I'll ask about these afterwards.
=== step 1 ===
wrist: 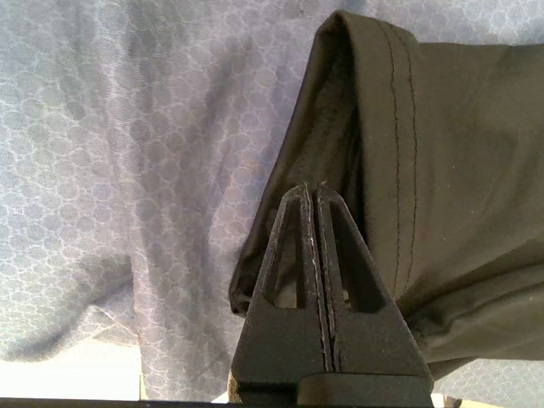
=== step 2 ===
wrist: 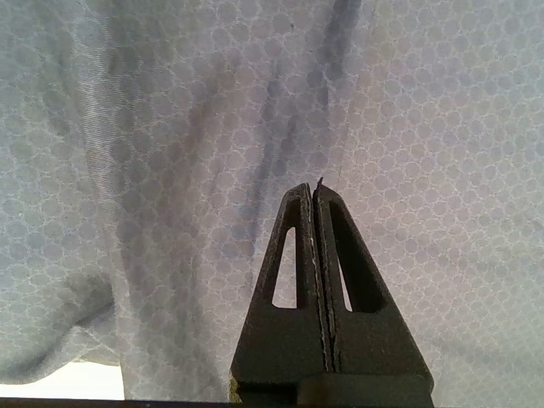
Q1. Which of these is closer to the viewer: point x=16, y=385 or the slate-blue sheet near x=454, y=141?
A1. slate-blue sheet near x=454, y=141

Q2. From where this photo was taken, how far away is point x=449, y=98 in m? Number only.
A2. 0.152

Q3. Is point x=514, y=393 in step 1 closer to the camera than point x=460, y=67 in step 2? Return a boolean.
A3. false

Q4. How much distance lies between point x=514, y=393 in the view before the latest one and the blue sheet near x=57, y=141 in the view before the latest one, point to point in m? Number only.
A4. 0.295

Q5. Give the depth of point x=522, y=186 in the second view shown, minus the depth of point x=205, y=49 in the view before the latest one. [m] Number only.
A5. 0.044

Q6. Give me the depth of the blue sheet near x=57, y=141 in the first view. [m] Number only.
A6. 0.136

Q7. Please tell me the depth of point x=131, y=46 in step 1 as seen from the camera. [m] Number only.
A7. 0.101

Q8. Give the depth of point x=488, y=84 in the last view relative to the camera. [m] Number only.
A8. 0.153

